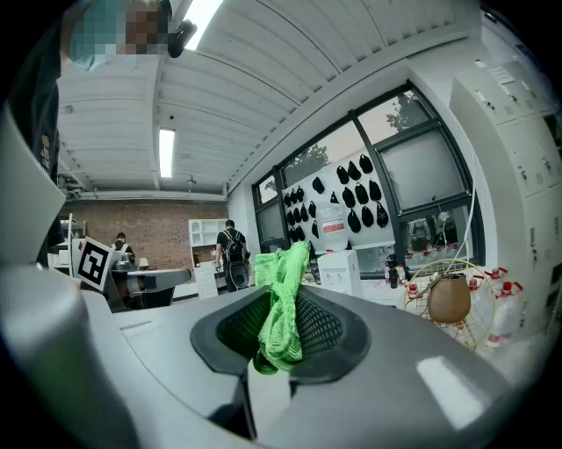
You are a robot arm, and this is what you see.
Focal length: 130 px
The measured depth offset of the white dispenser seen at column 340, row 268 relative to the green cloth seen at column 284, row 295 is 0.97 m.
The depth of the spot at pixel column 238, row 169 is 3.08 m.
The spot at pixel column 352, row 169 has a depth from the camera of 1.51 m.
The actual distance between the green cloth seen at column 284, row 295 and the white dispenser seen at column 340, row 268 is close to 1.15 m.
